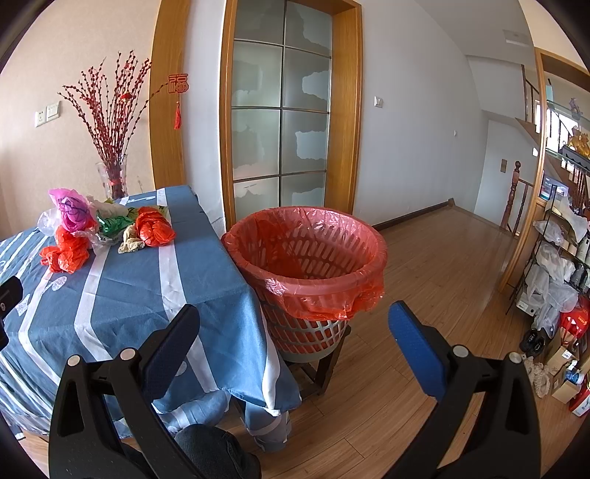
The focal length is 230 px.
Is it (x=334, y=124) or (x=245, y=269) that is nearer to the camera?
(x=245, y=269)

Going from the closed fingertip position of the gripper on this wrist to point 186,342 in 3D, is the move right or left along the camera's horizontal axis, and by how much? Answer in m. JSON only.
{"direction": "left", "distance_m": 0.049}

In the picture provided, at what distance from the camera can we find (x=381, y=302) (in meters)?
1.29

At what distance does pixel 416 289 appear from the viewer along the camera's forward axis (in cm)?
139.7

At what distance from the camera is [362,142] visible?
158.1 centimetres

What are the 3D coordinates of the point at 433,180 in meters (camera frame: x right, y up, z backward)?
(1.795, 0.767, -2.484)

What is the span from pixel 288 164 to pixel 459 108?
2987 millimetres

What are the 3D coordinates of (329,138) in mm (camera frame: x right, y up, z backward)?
(284, 830, -1722)

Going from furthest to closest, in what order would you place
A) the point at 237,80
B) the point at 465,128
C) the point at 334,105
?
the point at 465,128 → the point at 334,105 → the point at 237,80

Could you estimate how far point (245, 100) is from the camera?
126.0 centimetres

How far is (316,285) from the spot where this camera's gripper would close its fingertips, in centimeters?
15.7

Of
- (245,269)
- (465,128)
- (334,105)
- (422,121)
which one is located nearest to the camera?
(245,269)

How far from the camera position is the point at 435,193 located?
2.67m

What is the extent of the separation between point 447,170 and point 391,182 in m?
1.52

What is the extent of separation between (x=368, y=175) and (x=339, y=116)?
53.6cm

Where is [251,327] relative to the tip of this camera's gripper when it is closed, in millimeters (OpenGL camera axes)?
(-57, -77, -145)

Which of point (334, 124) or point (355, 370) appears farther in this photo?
point (334, 124)

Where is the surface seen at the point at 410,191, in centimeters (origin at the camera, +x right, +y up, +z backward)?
(127.8, 52.8, -224.7)

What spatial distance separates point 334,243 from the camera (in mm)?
518

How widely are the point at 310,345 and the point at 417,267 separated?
1.55 m

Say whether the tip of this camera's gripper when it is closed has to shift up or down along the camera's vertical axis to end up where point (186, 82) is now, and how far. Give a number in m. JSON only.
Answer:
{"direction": "up", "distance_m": 0.497}

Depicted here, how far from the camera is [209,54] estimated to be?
2.594ft

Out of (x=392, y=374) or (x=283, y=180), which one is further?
(x=283, y=180)

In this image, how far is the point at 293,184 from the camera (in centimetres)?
176.1

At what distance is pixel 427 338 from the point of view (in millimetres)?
72

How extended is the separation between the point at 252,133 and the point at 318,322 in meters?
1.39

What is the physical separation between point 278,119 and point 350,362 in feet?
5.12
